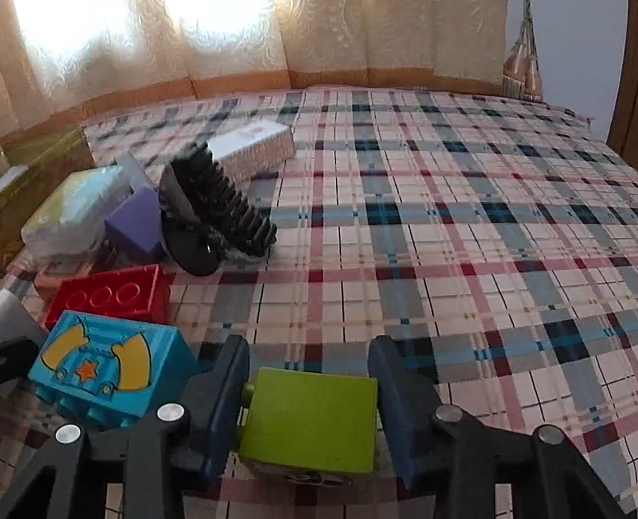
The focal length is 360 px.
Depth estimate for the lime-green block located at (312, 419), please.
~94 mm
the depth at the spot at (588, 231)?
~203 mm
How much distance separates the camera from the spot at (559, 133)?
~340 mm
